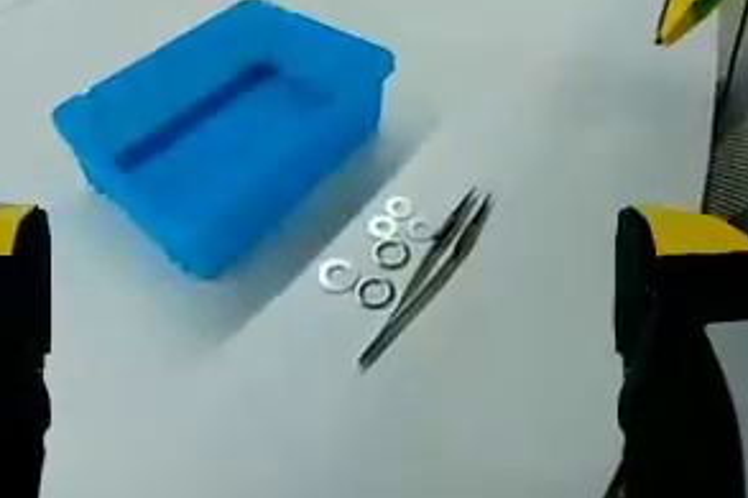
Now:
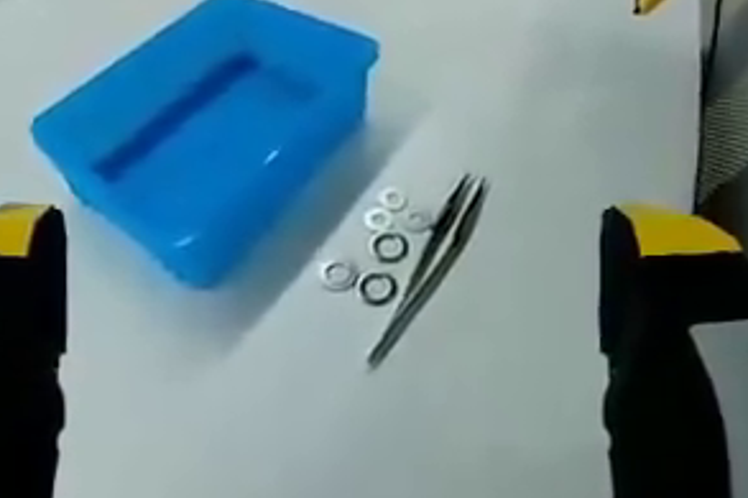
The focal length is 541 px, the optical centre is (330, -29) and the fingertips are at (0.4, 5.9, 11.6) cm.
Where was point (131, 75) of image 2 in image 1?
[153, 74]
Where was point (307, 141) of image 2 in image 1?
[319, 147]
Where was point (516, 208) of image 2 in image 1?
[522, 221]
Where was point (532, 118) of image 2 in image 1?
[543, 138]
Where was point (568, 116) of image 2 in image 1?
[581, 140]
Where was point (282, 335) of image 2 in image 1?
[280, 333]
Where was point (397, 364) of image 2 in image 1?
[389, 367]
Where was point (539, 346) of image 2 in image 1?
[538, 357]
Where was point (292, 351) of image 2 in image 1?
[288, 348]
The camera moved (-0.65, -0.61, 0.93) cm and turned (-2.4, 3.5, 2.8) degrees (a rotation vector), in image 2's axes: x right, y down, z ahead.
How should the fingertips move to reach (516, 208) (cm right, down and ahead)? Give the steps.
Match in image 1: (522, 221)
Lens distortion: too large to triangulate
Depth by eye ≈ 25.7 cm
Right of the camera ≈ 10.0 cm
Down from the camera ≈ 12.6 cm
Offset = (right, down, depth) - fingertips = (10.0, 12.6, 25.7) - (0.4, 5.9, 11.6) = (9.6, 6.7, 14.1) cm
Between the fingers? no
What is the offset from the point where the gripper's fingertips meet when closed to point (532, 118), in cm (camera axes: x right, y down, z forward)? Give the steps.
Match in image 1: (543, 138)
Lens distortion: too large to triangulate
Depth by eye ≈ 31.4 cm
Right of the camera ≈ 12.7 cm
Down from the camera ≈ 9.2 cm
Offset = (right, down, depth) - fingertips = (12.7, 9.2, 31.4) - (0.4, 5.9, 11.6) = (12.3, 3.3, 19.8) cm
Between the fingers? no
